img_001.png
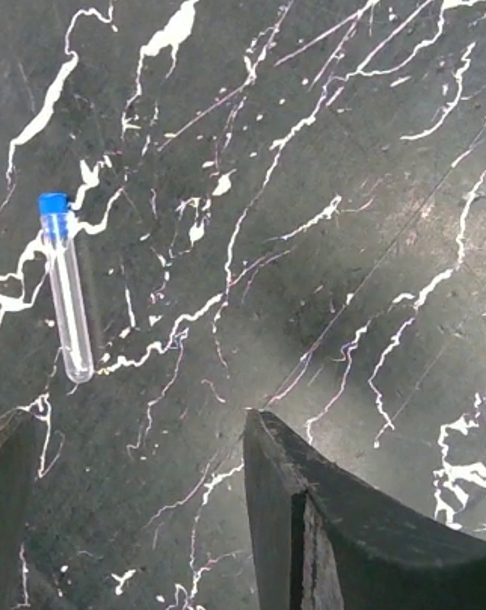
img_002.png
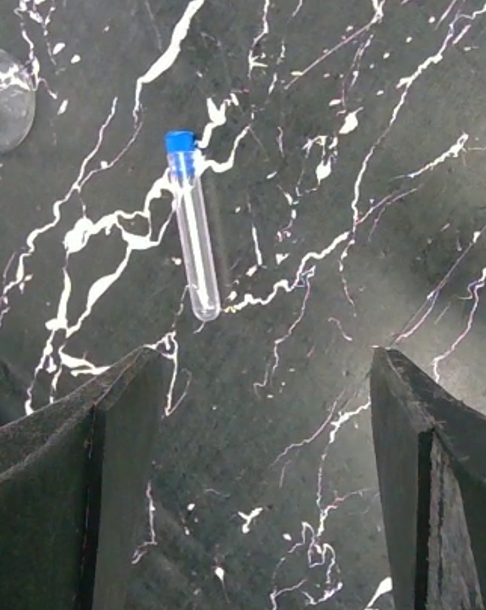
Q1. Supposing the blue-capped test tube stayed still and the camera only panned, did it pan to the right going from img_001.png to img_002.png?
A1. No

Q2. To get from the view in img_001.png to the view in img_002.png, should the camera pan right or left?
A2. Left

